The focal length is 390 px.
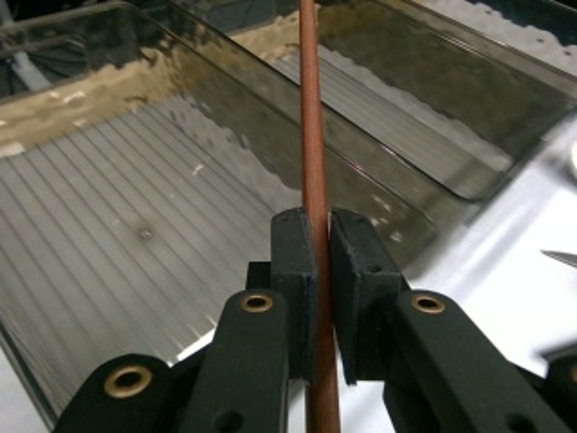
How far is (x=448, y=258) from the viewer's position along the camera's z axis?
0.259 meters

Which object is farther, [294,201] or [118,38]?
[118,38]

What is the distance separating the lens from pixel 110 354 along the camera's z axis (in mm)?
192

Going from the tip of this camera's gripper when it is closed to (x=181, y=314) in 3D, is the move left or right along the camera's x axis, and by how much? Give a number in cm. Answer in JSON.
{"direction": "left", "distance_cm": 6.6}

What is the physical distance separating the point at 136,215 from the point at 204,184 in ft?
0.164

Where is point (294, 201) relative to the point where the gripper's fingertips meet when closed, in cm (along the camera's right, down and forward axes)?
(-0.4, -1.7, 13.0)

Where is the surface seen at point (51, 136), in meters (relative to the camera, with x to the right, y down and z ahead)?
(-0.171, -0.058, 0.278)

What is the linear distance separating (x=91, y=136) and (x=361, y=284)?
0.271 meters

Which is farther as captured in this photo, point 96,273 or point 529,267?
point 529,267

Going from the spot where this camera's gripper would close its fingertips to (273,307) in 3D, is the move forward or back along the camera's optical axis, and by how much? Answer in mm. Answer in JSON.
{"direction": "back", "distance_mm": 44}

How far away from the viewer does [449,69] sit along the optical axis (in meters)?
0.329

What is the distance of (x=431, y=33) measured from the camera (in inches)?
12.88

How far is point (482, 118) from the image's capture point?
330 millimetres

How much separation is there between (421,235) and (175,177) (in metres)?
0.169

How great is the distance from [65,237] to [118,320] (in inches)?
2.56

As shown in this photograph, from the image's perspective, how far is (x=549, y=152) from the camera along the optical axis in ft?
1.147

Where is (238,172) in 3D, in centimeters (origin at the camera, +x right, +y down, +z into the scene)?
(-3.4, -3.0, 27.0)

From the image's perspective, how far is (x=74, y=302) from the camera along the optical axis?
0.205 m

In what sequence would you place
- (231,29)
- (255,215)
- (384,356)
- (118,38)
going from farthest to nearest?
(231,29) → (118,38) → (255,215) → (384,356)

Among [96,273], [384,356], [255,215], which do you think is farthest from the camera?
[255,215]

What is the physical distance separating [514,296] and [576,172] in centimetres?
14.0

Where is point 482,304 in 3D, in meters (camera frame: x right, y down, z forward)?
(0.119, 0.054, 0.241)

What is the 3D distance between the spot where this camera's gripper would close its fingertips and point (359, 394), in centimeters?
12.1

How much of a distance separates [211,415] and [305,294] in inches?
1.33

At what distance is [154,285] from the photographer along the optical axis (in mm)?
217

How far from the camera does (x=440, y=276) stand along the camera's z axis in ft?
0.819

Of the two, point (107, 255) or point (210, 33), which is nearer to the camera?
point (107, 255)
